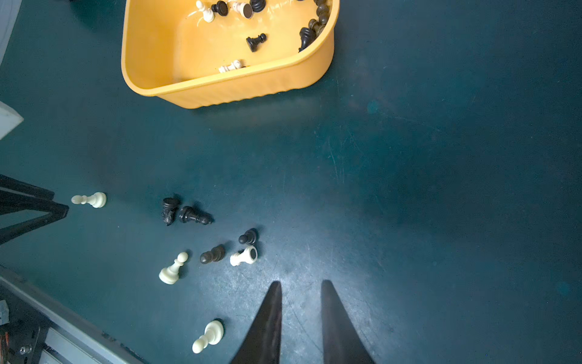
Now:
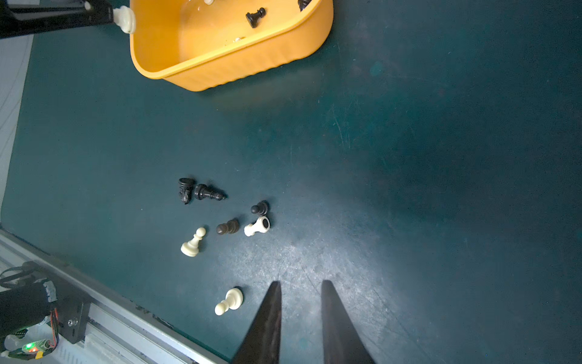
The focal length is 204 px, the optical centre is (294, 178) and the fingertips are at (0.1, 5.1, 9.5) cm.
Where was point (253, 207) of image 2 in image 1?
[242, 236]
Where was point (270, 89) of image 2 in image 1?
[266, 114]
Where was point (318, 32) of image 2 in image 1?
[318, 67]
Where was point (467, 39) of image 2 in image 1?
[459, 89]
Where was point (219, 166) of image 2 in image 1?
[207, 188]
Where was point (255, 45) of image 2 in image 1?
[255, 75]
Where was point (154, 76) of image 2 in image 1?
[146, 93]
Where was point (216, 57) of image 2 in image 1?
[214, 82]
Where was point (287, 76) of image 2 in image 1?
[284, 103]
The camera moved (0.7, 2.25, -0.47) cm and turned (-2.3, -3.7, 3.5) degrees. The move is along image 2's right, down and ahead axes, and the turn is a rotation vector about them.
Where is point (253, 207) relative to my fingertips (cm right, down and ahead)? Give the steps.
In image 1: (242, 236)
Lens distortion: small
Corrected for the turn = (242, 236) rotated by (2.3, 3.7, -3.5) degrees = (260, 229)
Parallax in y = 229 - 207 = 22 px
Pixels from centre = 229 - 178 = 51 px
Depth = (focal length * move down - pixels from centre * move ahead) / parallax = (204 * 2.25 - 51 * (-0.47)) / 22 = (459 - (-23.97)) / 22 = 482.97 / 22 = 22.0 cm
Right of the camera: about -4.4 cm
Down from the camera: about 2.9 cm
From the fingertips = (right, down, depth) - fingertips = (-4.4, 2.9, 22.0) - (0.1, 5.1, 9.5) = (-4.5, -2.2, 12.5) cm
Between the fingers? no
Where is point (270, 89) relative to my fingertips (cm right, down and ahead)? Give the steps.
In image 1: (266, 114)
Lens distortion: small, but non-square pixels can throw off triangulation
Depth by eye: about 26.1 cm
Right of the camera: about -3.1 cm
Down from the camera: about -10.7 cm
From the fingertips = (right, down, depth) - fingertips = (-3.1, -10.7, 26.1) - (0.1, 5.1, 9.5) = (-3.2, -15.8, 16.6) cm
Between the fingers? no
